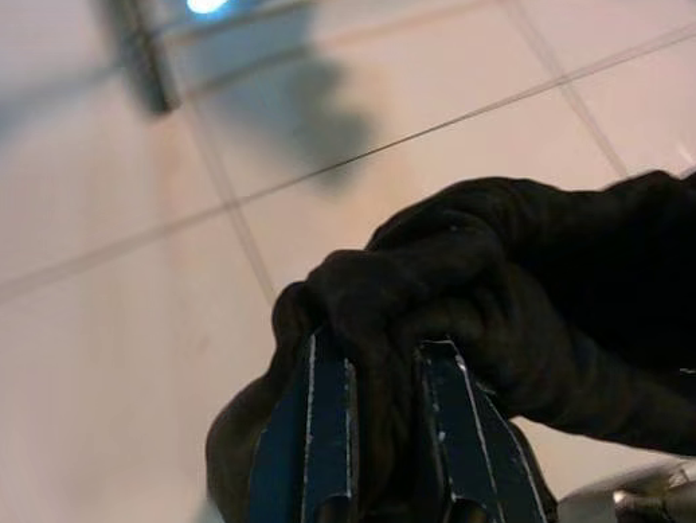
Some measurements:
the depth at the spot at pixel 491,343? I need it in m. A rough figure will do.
Around 0.11 m.

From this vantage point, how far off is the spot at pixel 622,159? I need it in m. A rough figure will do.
I'd estimate 0.90 m.

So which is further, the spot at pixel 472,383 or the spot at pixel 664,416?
The spot at pixel 664,416 lies farther out.

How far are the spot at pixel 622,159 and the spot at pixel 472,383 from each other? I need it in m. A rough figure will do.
~0.94 m

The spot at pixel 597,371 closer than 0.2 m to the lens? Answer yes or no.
Yes

